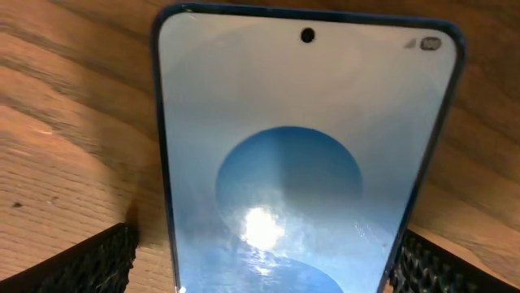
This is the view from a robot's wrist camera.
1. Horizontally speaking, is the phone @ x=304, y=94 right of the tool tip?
yes
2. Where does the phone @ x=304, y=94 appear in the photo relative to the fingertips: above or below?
above
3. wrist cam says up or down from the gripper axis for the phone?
up
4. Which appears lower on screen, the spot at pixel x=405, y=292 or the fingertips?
the spot at pixel x=405, y=292
